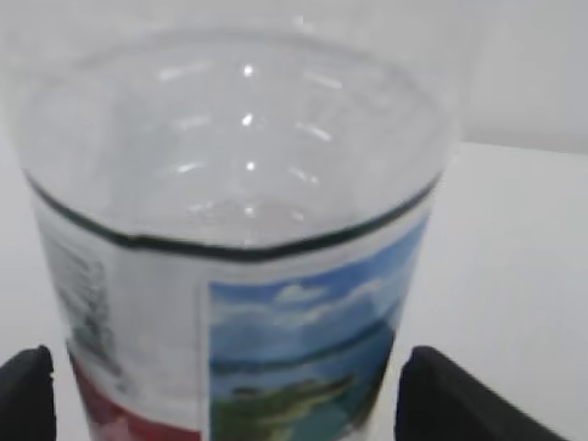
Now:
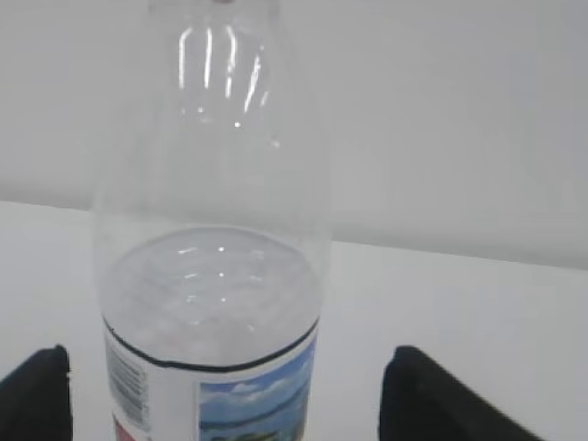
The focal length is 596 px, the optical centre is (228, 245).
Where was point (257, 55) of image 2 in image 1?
out of view
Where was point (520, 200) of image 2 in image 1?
out of view
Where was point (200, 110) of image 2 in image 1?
out of view
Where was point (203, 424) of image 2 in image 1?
[218, 364]
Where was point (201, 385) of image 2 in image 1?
[212, 288]
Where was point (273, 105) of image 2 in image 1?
out of view
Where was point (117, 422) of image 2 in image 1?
[72, 356]
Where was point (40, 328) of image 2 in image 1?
[12, 235]
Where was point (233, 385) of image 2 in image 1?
[276, 289]
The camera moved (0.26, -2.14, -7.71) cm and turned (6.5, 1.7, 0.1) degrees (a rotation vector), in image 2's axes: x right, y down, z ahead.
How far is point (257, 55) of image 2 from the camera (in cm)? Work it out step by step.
Same point in image 1: out of view, so can't triangulate
Depth ≈ 38.6 cm
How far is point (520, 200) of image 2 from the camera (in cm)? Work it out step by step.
Same point in image 1: out of view, so can't triangulate
Depth ≈ 40.6 cm
